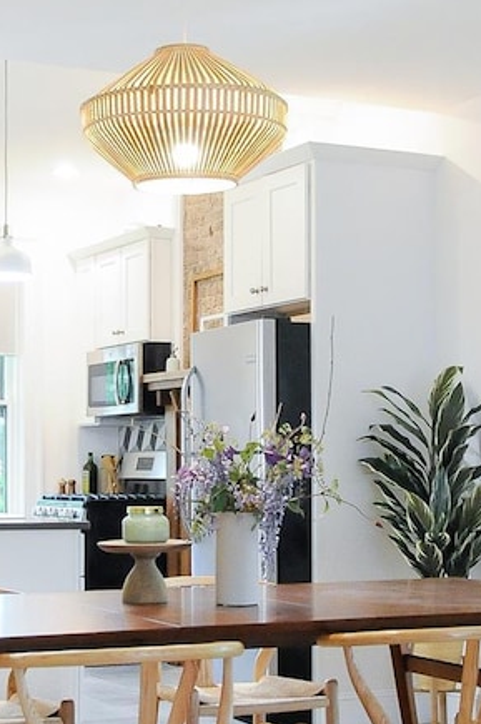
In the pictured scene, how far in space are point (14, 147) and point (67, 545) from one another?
3359 millimetres

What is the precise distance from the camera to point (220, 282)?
8155 mm

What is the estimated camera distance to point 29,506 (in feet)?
30.7

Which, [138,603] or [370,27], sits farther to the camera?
[370,27]

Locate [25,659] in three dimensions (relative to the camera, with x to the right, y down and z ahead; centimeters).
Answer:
(-44, 61, 292)

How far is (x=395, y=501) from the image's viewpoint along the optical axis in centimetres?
616

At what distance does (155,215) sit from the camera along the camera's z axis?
917 centimetres

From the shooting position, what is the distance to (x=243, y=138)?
374cm

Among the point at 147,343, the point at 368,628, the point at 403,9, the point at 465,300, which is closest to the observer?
the point at 368,628

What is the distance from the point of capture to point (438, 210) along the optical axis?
6598mm

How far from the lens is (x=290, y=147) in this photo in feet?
22.7

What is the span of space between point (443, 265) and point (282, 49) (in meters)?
1.51

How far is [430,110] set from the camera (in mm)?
6531

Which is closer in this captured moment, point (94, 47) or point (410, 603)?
point (410, 603)

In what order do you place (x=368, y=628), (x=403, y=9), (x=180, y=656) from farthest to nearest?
(x=403, y=9) → (x=368, y=628) → (x=180, y=656)

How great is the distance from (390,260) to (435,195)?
401mm

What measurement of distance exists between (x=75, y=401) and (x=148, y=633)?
6.38 meters

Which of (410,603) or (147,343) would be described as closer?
(410,603)

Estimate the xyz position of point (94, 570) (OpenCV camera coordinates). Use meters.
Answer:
(-0.86, 1.22, 8.43)

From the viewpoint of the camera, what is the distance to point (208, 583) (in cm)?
470

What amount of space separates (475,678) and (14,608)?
1197 millimetres

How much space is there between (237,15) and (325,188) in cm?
139

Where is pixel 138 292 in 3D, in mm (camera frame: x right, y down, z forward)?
(-618, -425, 8686)
